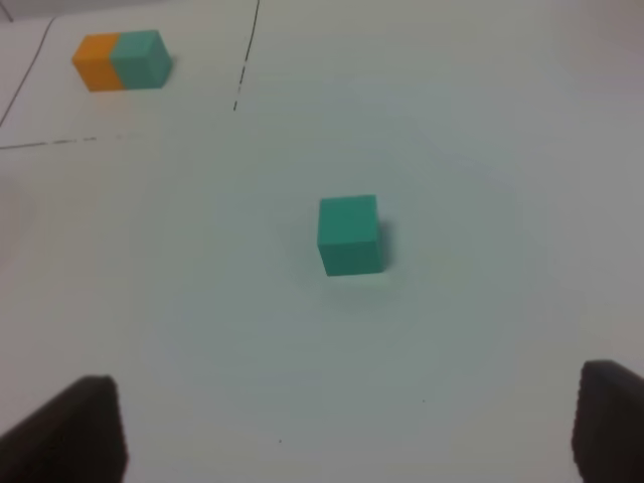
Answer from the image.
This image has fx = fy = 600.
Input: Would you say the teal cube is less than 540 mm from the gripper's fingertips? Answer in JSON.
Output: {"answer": true}
